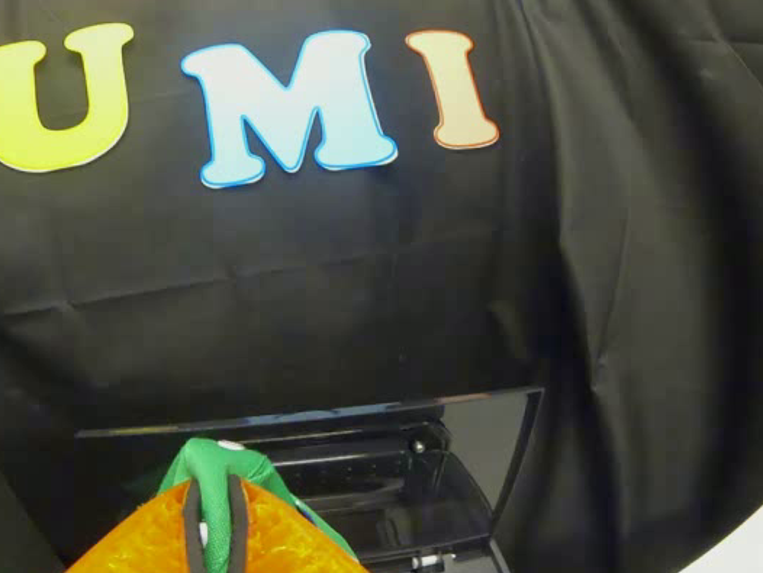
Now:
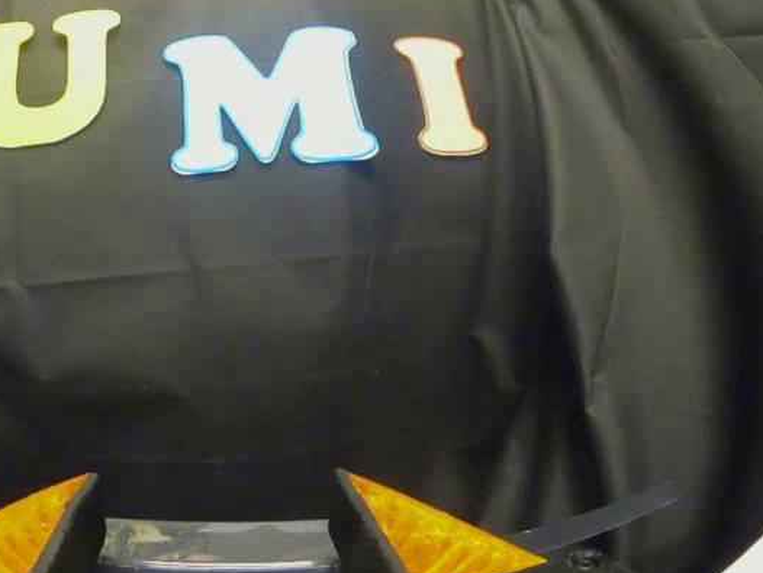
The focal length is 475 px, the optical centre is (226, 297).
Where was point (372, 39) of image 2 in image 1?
[384, 38]
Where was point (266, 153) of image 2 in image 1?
[291, 163]
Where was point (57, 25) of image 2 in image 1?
[68, 42]
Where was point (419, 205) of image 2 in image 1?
[438, 199]
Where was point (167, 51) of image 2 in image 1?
[184, 63]
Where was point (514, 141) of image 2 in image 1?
[524, 128]
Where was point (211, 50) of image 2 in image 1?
[227, 59]
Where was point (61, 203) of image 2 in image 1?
[99, 223]
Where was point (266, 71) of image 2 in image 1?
[285, 80]
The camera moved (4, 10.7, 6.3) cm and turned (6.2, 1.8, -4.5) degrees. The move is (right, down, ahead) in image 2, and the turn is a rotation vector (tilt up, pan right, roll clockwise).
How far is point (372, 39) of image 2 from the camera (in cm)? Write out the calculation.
Same point in image 1: (384, 38)
Lens distortion: too large to triangulate
Estimated depth ≈ 77.4 cm
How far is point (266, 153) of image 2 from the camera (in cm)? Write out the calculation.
Same point in image 1: (291, 163)
Lens distortion: too large to triangulate
Estimated depth ≈ 78.5 cm
